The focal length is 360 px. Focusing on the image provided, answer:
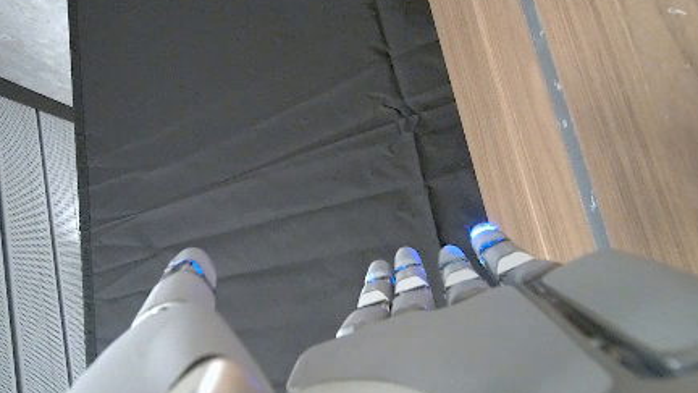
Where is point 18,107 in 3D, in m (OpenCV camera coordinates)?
(-1.408, -0.348, 1.399)

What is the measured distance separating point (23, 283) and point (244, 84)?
124.7cm

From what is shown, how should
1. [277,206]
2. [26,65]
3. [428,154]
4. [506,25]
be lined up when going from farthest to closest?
[26,65]
[277,206]
[428,154]
[506,25]

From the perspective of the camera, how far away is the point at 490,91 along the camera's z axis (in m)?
0.382

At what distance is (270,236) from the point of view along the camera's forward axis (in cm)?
68.0

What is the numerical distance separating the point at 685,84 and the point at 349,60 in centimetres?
56.5

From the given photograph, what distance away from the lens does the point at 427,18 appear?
644mm

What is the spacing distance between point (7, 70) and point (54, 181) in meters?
0.434

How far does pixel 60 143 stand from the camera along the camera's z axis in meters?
1.543

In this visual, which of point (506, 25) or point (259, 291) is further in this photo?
point (259, 291)

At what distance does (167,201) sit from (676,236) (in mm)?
781

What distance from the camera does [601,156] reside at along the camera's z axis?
223 mm

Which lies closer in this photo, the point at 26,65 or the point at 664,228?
the point at 664,228

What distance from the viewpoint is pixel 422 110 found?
2.060 feet

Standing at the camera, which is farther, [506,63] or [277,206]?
[277,206]

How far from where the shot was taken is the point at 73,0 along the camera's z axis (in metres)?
0.929

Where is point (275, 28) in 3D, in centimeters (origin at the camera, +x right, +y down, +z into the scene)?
(-15.3, -31.0, 73.2)

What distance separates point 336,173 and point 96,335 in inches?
24.66

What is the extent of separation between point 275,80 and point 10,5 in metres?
1.104

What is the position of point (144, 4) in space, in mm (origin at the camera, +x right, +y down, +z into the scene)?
(-502, -430, 851)

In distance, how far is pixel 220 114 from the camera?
740 mm

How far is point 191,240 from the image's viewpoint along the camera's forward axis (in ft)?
2.344

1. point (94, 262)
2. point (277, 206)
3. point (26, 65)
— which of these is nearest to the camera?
point (277, 206)
